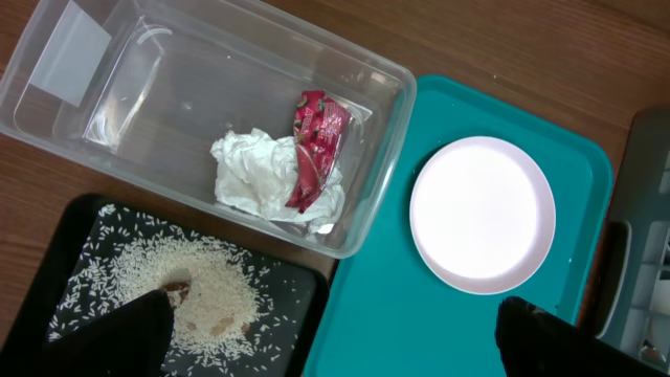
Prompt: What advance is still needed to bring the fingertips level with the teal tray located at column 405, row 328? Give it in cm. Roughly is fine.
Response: The fingertips would draw level with the teal tray located at column 405, row 328 after a forward move of 22cm.

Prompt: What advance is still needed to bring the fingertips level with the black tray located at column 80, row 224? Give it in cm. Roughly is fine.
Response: The fingertips would draw level with the black tray located at column 80, row 224 after a forward move of 23cm.

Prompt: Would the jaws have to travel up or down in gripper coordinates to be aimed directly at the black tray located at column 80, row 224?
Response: To aim directly at the black tray located at column 80, row 224, the end effector must shift, in its own frame, down.

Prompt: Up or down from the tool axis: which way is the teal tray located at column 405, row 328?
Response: In gripper coordinates, pointing straight at the teal tray located at column 405, row 328 requires the gripper to move down.

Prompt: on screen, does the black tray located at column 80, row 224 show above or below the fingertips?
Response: In the image, the black tray located at column 80, row 224 is above the fingertips.

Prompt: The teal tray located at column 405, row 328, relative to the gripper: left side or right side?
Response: The teal tray located at column 405, row 328 is positioned to the gripper's right.

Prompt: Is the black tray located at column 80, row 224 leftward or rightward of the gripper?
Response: With the gripper as reference, the black tray located at column 80, row 224 sits to the left.

